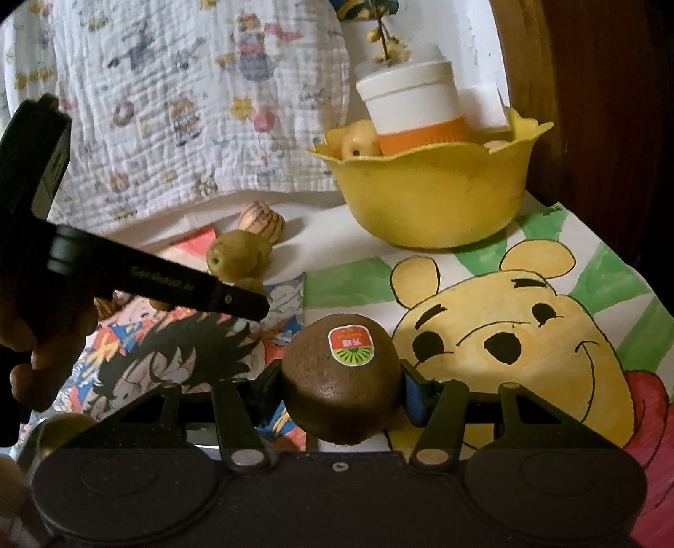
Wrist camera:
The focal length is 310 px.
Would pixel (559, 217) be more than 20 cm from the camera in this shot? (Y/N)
Y
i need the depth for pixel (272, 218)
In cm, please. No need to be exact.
Around 34 cm
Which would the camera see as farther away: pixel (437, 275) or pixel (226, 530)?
Pixel (437, 275)
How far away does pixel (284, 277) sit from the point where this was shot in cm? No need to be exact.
Around 29 cm
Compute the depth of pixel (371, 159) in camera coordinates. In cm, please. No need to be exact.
Around 19 cm
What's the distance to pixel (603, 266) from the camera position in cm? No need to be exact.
Around 18 cm
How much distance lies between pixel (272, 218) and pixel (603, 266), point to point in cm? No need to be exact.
Around 33 cm
